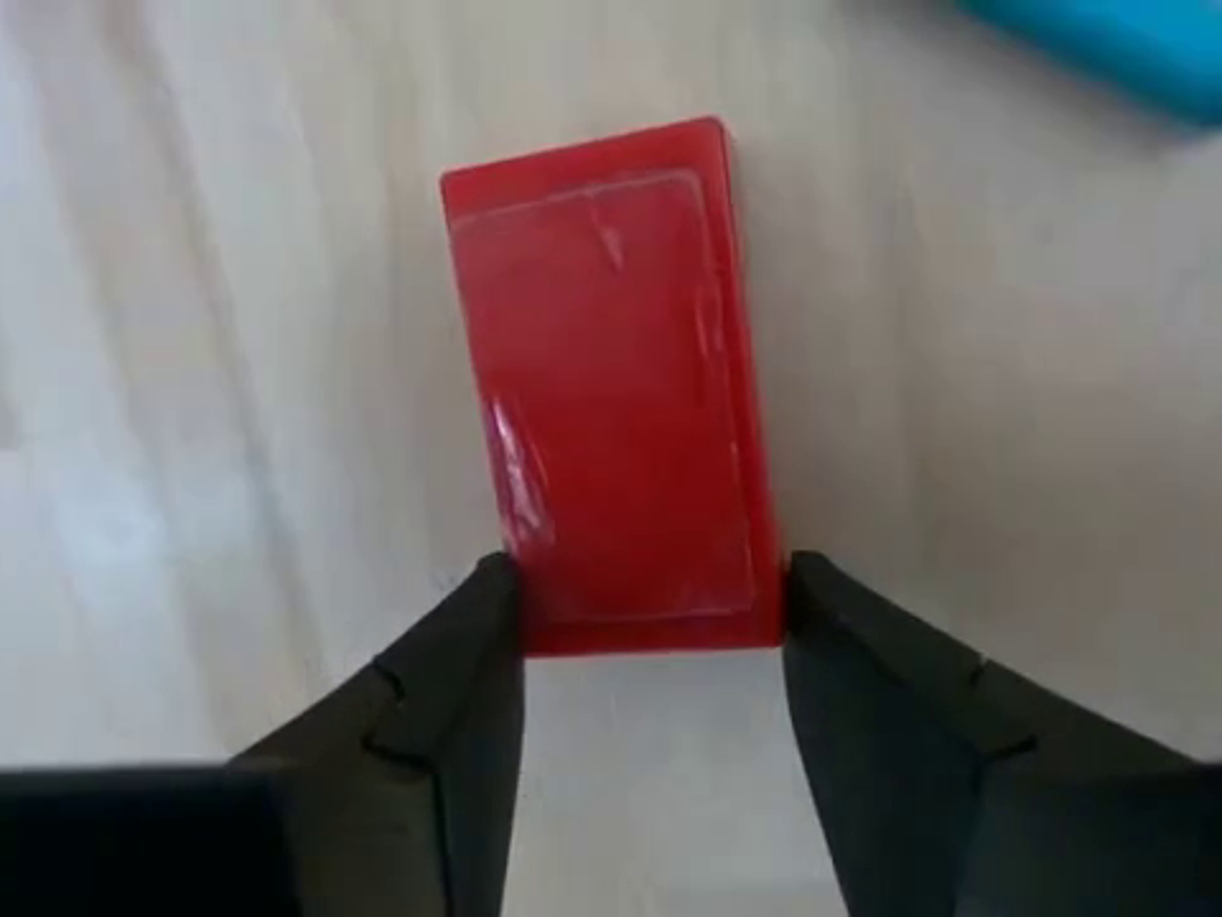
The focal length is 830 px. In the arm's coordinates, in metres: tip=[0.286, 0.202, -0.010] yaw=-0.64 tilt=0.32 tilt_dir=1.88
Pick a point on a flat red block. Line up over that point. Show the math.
Flat red block: at (614, 383)
Where the gripper would land: (664, 594)
Gap right in the picture ~ -0.003 m
Gap up in the picture ~ 0.029 m
Picture right, in the arm's axes = (cos(yaw), sin(yaw)) = (cos(-0.64), sin(-0.64)) = (0.802, -0.597)
Picture up, in the arm's axes = (-sin(yaw), cos(yaw)) = (0.597, 0.802)
Move = gap right * picture right + gap up * picture up = -0.003 * (0.802, -0.597) + 0.029 * (0.597, 0.802) = (0.015, 0.025) m
Goal = tip + move = (0.286, 0.202) + (0.015, 0.025) = (0.301, 0.227) m
Distance to move = sqrt(0.015**2 + 0.025**2) = 0.029 m
Lined up before moving (within 0.02 m)? 0.029 >= 0.02, so no
